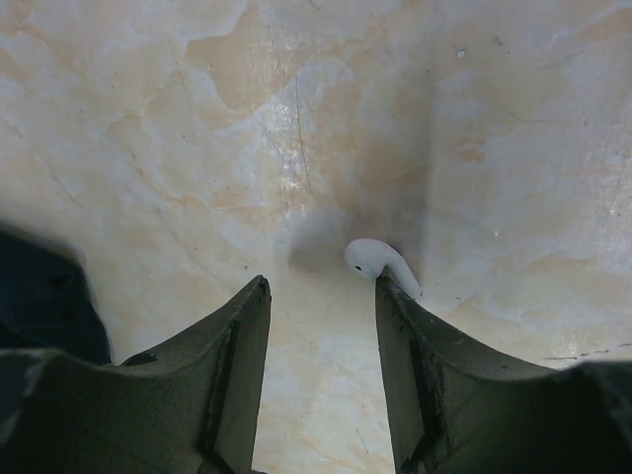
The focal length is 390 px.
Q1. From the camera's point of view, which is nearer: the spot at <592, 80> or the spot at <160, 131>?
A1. the spot at <592, 80>

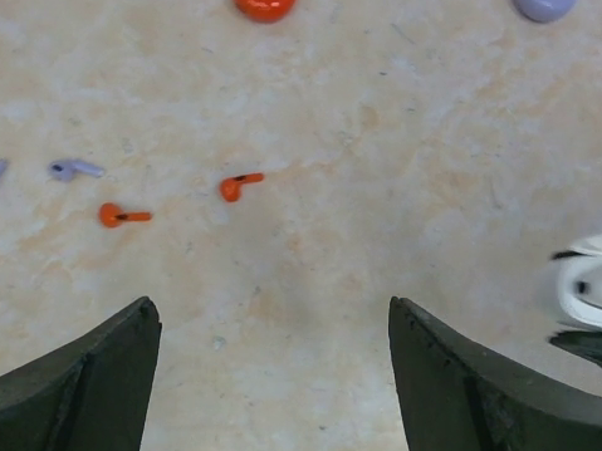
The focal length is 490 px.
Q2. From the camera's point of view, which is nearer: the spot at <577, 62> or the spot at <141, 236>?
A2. the spot at <141, 236>

